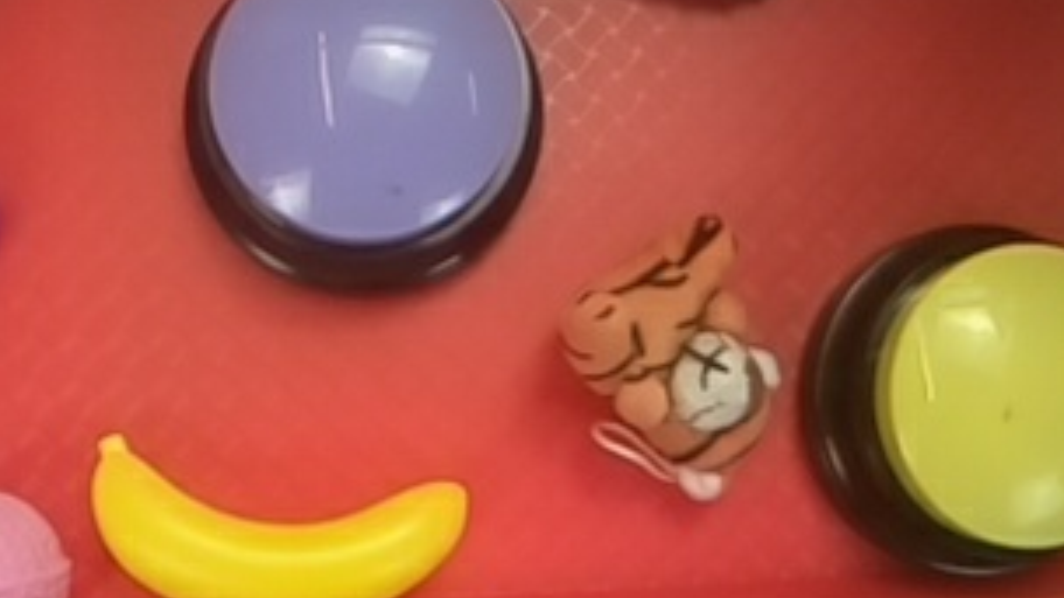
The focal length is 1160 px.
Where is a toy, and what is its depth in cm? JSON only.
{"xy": [656, 333], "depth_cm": 26.6}
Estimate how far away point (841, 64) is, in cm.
29.6
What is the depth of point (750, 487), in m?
0.289
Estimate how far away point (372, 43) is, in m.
0.258
